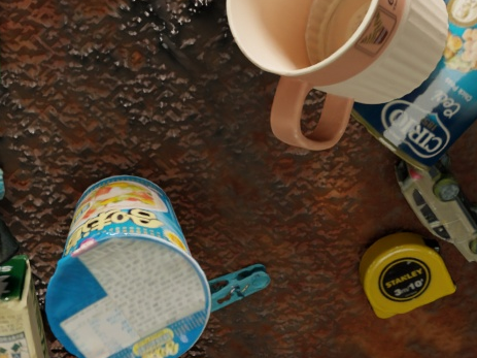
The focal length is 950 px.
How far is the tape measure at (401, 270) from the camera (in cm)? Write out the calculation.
Edge pixels: (362, 288), (440, 256)
Physical size ≈ 5.8 cm
Size in the image = √((440 − 362)² + (288 − 256)²) = 84 px
Distance = focal length × physical size / size in the image = 950 × 5.8 / 84 = 65.6 cm
